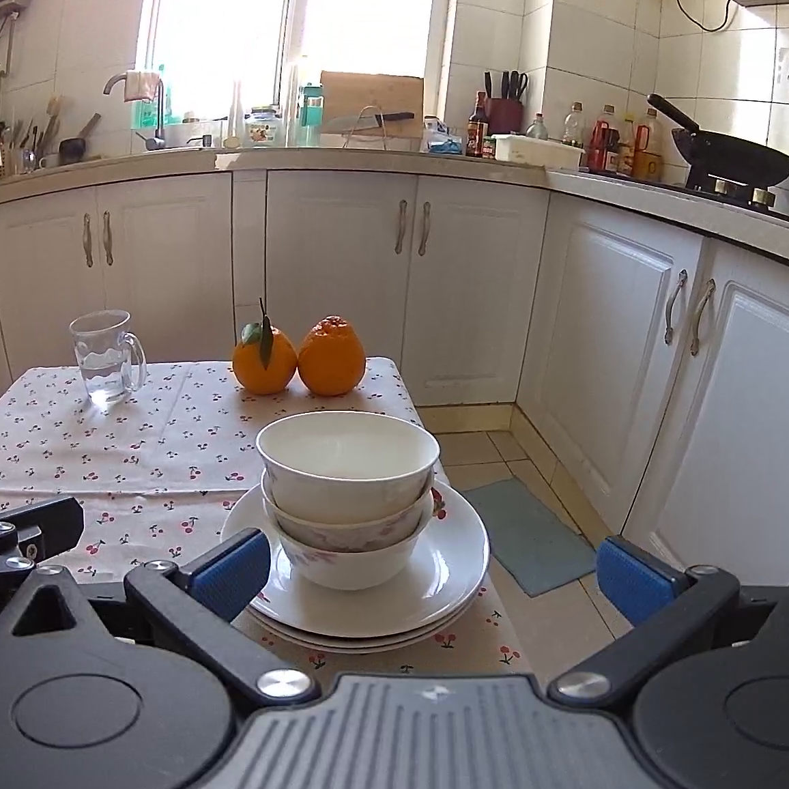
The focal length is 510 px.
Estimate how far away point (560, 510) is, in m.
1.308
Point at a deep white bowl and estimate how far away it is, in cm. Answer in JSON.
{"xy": [336, 445], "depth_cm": 33.1}
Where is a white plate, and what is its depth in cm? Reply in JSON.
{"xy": [443, 575], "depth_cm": 32.4}
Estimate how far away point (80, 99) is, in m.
1.140
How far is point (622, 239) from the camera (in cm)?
99.4
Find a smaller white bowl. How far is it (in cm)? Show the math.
Pixel: (348, 571)
Edges: (288, 557), (410, 556)
Apparent span = sqrt((410 - 288)^2 + (557 - 556)^2) = 122 px
True span: about 7.4 cm
Depth = focal length * true span / apparent span = 510 * 7.4 / 122 = 30.9 cm
